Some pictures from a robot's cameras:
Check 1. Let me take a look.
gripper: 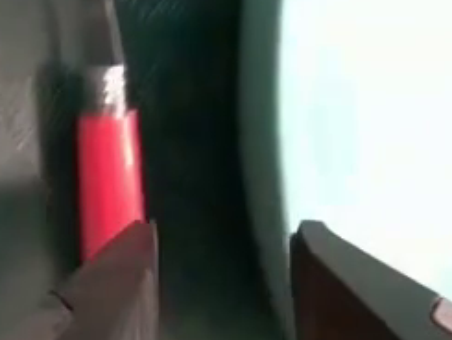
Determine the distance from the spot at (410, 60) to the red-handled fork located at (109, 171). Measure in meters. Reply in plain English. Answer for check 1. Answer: roughly 0.129 metres
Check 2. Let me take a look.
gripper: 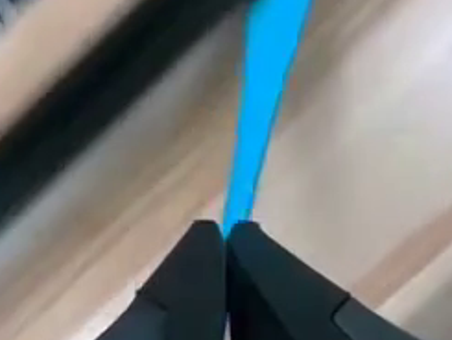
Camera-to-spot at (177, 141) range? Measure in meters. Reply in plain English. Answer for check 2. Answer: It's about 0.179 metres away.
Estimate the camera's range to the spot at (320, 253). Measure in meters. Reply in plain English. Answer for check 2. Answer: The depth is 0.185 metres.
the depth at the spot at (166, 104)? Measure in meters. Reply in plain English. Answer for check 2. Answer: I'd estimate 0.178 metres.
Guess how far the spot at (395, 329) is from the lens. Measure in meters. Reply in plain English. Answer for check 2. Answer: Maybe 0.069 metres.
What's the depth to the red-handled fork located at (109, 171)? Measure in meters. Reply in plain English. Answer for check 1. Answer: Roughly 0.126 metres.
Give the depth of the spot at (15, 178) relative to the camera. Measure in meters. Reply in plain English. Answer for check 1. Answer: Around 0.121 metres.
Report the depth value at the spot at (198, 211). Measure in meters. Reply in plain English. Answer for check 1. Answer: Maybe 0.157 metres.
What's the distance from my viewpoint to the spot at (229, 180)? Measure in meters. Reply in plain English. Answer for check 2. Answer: Its depth is about 0.171 metres.
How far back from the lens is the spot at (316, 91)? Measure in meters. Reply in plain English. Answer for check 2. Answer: 0.181 metres from the camera.
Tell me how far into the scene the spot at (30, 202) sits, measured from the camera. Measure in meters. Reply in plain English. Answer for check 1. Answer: 0.124 metres or so.
